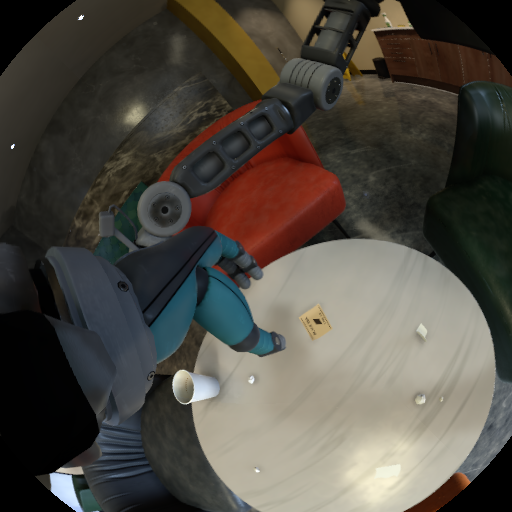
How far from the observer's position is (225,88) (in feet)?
8.292

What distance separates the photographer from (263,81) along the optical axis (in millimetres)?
2263

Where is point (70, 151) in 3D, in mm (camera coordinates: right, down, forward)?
(-3485, -1963, 1888)

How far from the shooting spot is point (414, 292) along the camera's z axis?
21.9 centimetres

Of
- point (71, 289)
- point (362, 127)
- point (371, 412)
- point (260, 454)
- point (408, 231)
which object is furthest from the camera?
point (362, 127)

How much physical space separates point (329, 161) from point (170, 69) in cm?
333.8

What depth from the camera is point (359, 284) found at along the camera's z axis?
282 mm

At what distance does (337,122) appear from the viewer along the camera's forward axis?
150.6 centimetres

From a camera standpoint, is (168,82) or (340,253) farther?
(168,82)

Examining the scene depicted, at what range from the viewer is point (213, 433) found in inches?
10.45

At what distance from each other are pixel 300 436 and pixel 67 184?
4645mm

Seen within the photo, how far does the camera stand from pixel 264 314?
357mm

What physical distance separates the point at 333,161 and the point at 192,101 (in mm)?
1504

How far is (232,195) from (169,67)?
343.1 centimetres

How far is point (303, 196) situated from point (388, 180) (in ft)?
2.435

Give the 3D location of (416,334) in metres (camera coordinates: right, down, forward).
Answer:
(0.237, 0.116, 0.189)

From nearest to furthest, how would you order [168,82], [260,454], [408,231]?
[260,454], [408,231], [168,82]

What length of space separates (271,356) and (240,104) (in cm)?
405.7

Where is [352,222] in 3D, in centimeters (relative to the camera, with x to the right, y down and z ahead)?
(53.7, -18.6, 94.4)

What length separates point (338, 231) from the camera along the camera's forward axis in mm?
971

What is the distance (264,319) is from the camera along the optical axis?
351 millimetres

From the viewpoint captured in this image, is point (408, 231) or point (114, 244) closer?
point (408, 231)

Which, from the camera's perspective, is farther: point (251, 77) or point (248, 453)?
point (251, 77)
